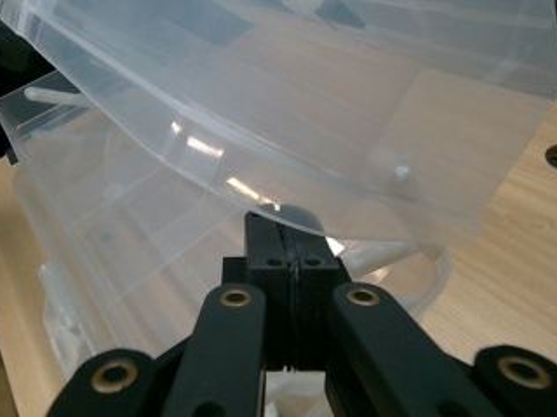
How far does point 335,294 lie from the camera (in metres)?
0.07

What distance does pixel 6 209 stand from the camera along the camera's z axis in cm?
44.8

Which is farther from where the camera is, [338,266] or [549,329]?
[549,329]

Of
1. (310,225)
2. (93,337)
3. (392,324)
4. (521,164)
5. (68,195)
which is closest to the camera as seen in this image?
(392,324)

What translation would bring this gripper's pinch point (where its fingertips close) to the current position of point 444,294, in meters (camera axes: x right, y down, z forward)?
(0.129, 0.060, 0.192)

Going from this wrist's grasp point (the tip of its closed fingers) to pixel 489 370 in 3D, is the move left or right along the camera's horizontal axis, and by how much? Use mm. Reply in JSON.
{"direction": "right", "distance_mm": 32}

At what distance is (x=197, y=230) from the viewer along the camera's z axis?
0.32 meters

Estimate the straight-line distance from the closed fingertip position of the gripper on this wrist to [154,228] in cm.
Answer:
23.9

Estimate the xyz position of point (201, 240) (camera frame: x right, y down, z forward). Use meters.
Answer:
(-0.066, 0.027, 0.317)

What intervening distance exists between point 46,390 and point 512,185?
1.463 feet

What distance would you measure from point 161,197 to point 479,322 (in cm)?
27.8

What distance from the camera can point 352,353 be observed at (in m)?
0.06

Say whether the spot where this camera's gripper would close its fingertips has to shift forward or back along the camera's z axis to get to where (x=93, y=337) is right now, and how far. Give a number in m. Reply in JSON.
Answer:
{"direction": "forward", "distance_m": 0.163}

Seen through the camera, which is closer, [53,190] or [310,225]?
[310,225]

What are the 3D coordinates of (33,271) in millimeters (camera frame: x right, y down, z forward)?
(-256, 67, 374)

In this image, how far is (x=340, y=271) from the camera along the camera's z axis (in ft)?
0.28

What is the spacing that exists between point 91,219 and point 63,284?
2.47 inches

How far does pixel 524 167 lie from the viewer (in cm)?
38.2

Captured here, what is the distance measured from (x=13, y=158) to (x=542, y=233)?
633 mm

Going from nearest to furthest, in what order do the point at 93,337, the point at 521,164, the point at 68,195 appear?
the point at 93,337
the point at 68,195
the point at 521,164

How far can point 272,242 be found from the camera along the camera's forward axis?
92mm

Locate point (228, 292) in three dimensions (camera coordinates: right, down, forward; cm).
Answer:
(-1.0, 1.6, 7.3)

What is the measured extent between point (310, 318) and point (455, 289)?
263 mm

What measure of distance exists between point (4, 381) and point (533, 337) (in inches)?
16.35

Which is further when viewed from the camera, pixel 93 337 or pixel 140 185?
pixel 140 185

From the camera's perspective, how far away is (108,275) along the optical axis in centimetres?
30.3

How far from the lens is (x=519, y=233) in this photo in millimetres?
333
